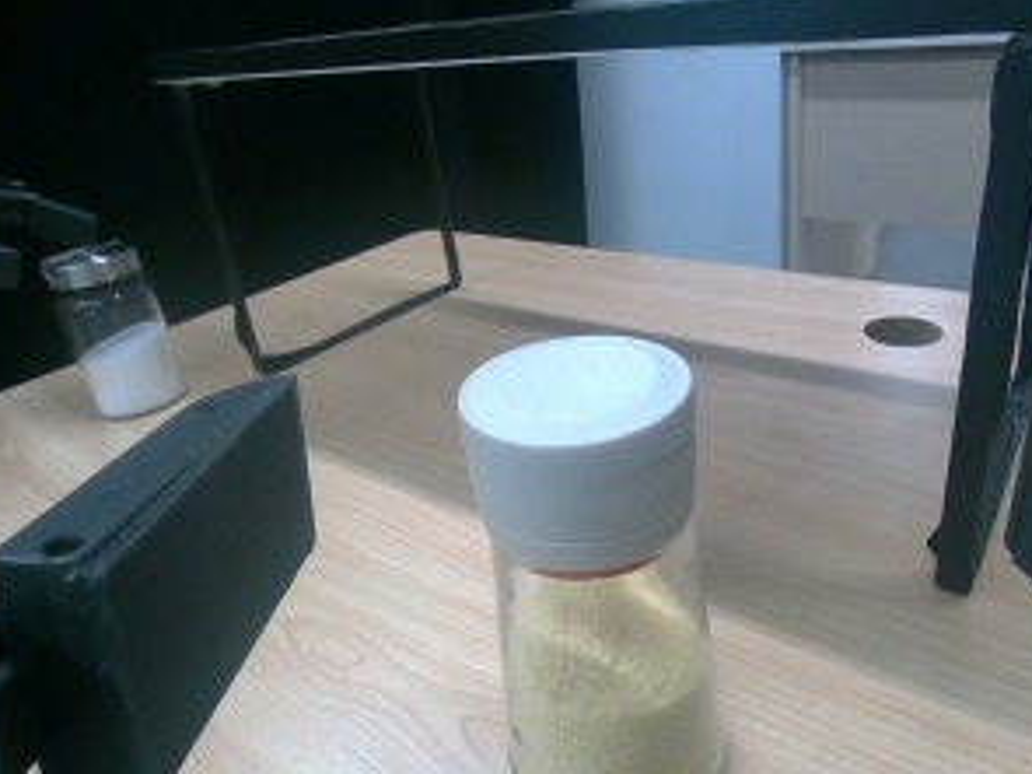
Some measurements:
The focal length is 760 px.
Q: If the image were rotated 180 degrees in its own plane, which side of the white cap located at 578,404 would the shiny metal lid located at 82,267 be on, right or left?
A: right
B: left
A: A
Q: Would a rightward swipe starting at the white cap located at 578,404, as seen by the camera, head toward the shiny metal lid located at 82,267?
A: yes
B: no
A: B
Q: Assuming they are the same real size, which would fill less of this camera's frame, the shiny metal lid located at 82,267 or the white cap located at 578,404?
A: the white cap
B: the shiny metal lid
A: B
